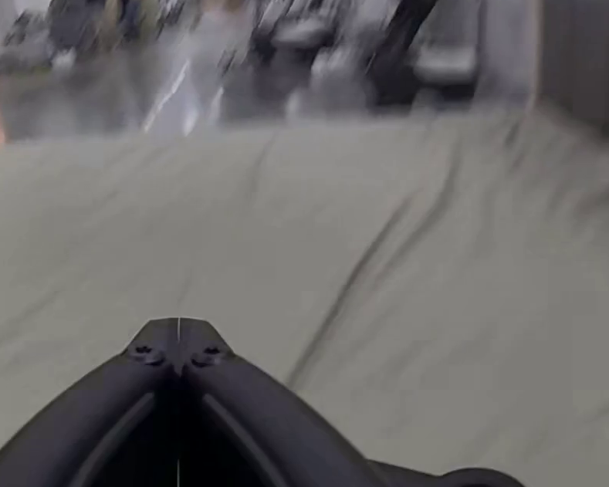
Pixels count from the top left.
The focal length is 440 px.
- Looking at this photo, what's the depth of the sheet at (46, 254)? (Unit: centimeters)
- 57.3 centimeters
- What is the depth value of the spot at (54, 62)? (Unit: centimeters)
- 526.6 centimeters
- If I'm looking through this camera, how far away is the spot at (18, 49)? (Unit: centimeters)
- 531.8 centimeters
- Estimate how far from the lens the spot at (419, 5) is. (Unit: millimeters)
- 2377 millimeters
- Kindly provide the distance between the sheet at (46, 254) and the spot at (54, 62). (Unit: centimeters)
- 626.6 centimeters
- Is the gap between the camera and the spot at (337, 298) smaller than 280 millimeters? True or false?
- false
